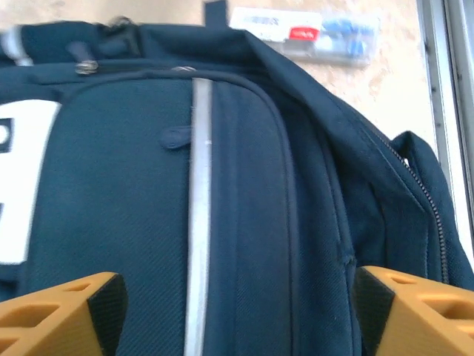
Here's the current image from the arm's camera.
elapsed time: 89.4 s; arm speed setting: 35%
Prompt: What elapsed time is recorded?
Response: 89.4 s

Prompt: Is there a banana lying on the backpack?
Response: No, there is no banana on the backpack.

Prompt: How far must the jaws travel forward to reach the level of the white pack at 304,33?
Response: Projected onto the approach axis, the distance from the fingertips to the white pack at 304,33 comes to 20.3 centimetres.

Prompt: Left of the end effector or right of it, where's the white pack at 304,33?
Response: To grasp the white pack at 304,33, the jaws have to slide right.

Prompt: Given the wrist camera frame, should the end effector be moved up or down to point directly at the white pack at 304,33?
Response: To point right at the white pack at 304,33, the image-frame shift for the gripper is up.

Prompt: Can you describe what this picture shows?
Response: A dark navy backpack with a pale stripe down its front lies on a light speckled surface, with a clear-and-white package behind it and orange-tan gripper fingers at the bottom corners.

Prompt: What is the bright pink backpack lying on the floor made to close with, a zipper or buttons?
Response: The backpack is dark navy blue, not pink; a zipper is visible.

